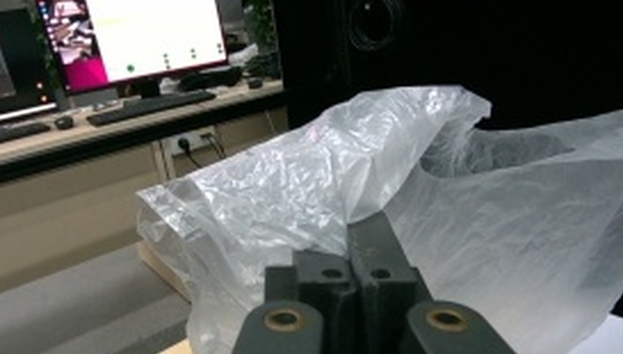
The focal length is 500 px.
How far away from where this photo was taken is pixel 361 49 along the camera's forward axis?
145.4 cm

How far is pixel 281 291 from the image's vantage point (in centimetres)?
9.0

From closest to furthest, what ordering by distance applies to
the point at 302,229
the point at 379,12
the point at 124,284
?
the point at 302,229
the point at 379,12
the point at 124,284

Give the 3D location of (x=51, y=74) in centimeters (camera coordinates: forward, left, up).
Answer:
(178.8, 94.8, 37.3)

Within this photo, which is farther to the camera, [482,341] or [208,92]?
[208,92]

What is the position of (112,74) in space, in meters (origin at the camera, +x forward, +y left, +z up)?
(1.829, 0.736, 0.379)

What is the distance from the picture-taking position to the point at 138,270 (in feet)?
7.584

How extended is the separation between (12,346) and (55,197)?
0.729 m

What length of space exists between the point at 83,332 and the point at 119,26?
3.822 feet

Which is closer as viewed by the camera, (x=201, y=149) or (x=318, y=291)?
(x=318, y=291)

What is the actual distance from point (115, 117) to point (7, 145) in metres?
0.330

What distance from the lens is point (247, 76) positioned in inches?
84.35

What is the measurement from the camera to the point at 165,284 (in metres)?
2.159

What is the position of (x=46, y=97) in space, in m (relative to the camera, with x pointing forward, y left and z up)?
(1.795, 0.971, 0.292)

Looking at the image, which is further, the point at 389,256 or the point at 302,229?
the point at 302,229

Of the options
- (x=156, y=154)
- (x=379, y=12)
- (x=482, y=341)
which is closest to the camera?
(x=482, y=341)

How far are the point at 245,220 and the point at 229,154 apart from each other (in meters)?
1.762

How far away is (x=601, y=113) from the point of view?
1.034 meters

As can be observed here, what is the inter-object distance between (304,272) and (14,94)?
1.981 metres

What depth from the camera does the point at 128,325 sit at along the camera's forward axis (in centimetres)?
187.7

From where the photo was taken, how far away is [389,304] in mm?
80

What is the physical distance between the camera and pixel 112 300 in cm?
206.4

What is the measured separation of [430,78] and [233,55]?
3.513 feet
